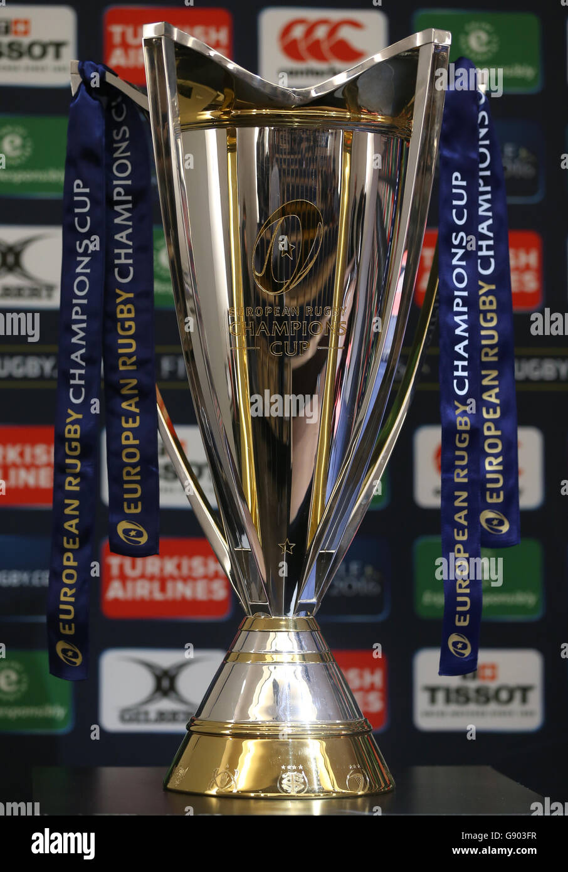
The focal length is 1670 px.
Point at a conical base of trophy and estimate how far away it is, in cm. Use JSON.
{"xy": [279, 722], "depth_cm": 147.9}
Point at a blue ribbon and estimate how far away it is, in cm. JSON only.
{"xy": [460, 384], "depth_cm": 160.6}
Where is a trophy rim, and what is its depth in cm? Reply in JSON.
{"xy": [296, 91], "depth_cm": 149.3}
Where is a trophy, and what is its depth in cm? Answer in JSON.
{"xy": [291, 373], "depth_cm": 152.3}
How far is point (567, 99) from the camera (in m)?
2.003
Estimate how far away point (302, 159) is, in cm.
151.1
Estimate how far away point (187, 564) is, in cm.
196.4
